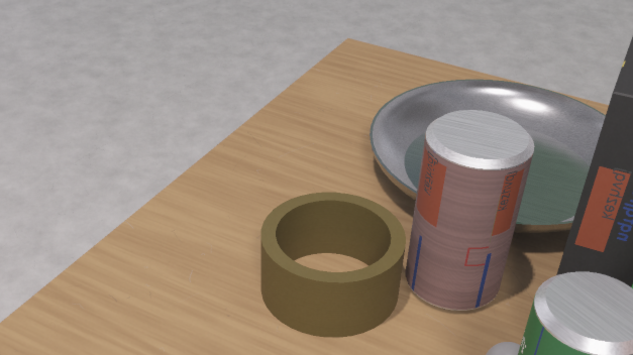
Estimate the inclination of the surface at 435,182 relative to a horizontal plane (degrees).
90
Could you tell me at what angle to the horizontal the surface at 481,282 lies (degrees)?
90
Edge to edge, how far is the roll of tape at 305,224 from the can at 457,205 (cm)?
0.6
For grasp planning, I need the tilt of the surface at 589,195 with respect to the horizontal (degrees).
90
